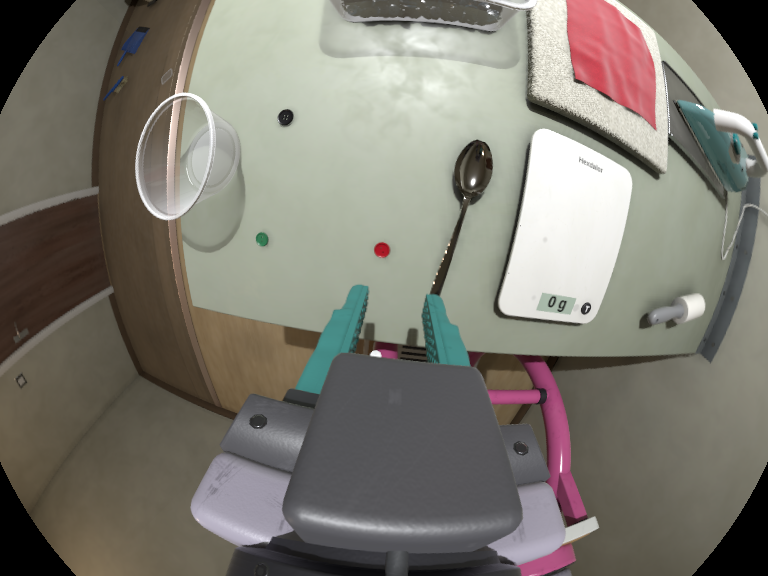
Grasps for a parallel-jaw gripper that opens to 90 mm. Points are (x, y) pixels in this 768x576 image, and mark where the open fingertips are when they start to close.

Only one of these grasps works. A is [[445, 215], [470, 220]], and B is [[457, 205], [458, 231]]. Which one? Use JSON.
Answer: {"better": "A", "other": "too_narrow"}

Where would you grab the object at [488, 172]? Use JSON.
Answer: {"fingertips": [[446, 211], [473, 217]]}

